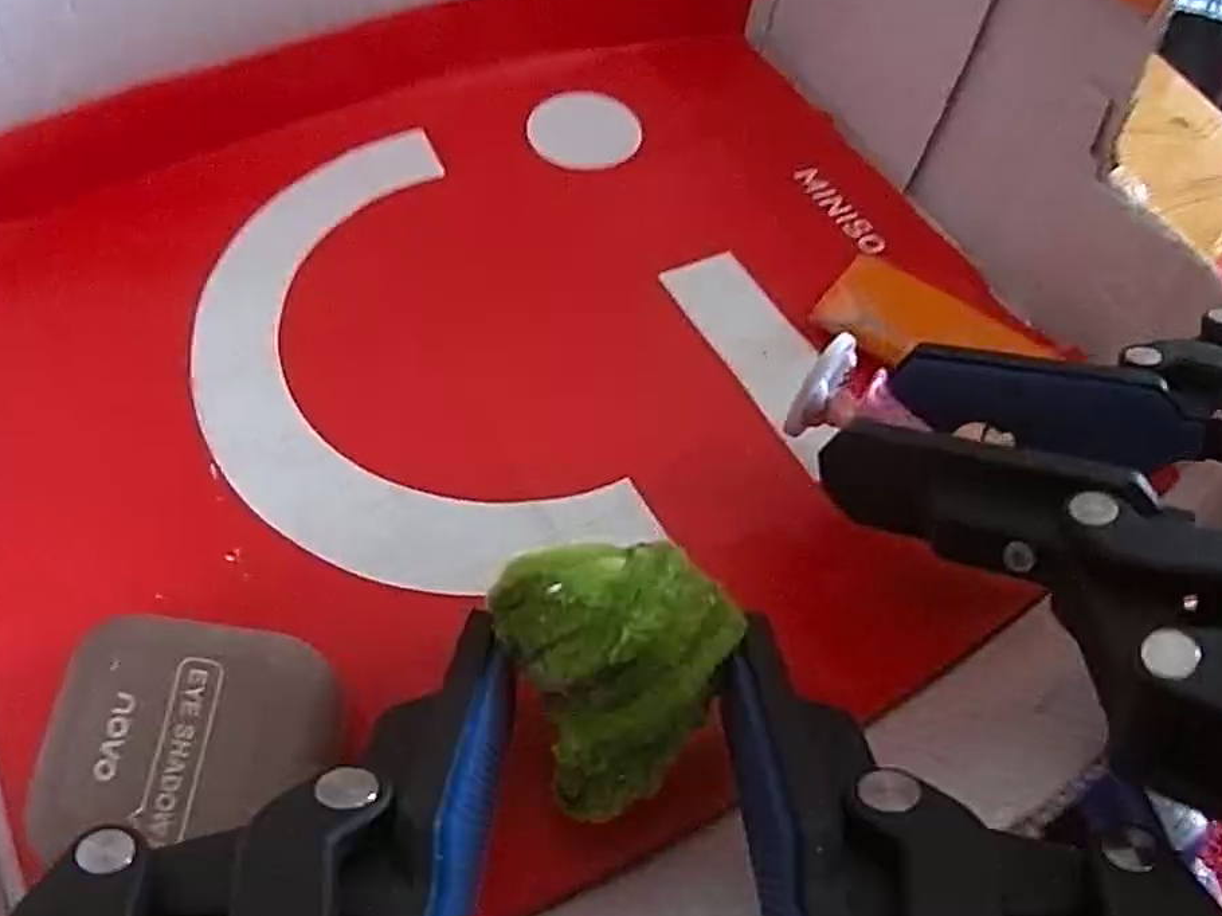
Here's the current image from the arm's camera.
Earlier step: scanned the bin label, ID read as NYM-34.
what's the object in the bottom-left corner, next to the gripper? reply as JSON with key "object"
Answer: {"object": "grey-brown eye shadow case"}
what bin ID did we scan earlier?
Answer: NYM-34
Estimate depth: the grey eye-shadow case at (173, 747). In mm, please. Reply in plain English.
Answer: Looks like 102 mm.
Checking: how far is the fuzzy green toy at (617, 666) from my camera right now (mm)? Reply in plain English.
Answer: The camera is 102 mm from the fuzzy green toy at (617, 666).
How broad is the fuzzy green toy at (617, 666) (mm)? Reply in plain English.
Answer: 30 mm or so.
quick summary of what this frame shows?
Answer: A gripper with blue-lined jaws holds a crumpled-looking green object over a red surface with white markings, with a second gripper at the right and a grey-brown case at the lower left.
